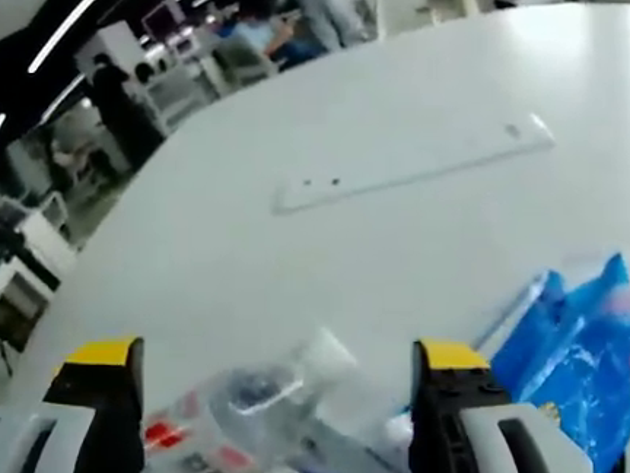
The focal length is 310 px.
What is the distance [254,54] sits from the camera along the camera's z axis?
6.149 ft

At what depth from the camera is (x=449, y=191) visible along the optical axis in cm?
24.3

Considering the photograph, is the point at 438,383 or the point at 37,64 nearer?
the point at 438,383

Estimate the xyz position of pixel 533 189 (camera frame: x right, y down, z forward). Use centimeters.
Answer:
(18.1, -3.2, 20.5)

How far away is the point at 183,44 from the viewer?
2.59m

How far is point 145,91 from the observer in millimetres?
2212

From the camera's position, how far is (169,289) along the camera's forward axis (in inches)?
11.56

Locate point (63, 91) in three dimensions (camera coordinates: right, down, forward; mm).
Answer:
(-3973, -2256, 3272)

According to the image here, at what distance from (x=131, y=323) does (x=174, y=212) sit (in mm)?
192

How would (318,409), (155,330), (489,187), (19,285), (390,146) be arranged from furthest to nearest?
(19,285) → (390,146) → (155,330) → (489,187) → (318,409)

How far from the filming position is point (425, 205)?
0.802ft

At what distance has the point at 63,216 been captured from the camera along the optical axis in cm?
187.3

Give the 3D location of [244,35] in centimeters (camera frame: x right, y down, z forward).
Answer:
(-45.6, -138.5, 176.3)

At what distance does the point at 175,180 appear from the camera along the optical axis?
1.647 ft

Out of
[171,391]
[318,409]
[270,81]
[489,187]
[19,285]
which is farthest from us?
[19,285]

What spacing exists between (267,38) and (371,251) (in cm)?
224.5

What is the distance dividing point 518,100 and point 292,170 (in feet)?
0.98

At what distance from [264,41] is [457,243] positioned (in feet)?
7.31

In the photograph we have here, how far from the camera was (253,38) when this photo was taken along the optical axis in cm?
180.6

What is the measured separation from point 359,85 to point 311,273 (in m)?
0.38

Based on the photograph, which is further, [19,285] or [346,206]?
[19,285]

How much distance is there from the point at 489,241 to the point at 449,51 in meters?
0.44

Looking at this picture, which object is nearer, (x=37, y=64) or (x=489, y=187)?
(x=489, y=187)
